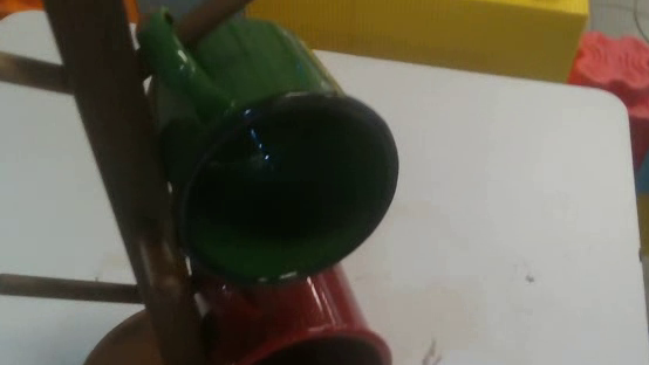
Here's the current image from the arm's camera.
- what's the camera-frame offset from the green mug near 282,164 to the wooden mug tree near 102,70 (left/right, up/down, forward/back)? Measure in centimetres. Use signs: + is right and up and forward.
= [-4.1, 1.2, -10.5]
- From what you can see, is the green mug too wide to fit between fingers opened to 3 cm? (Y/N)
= Y
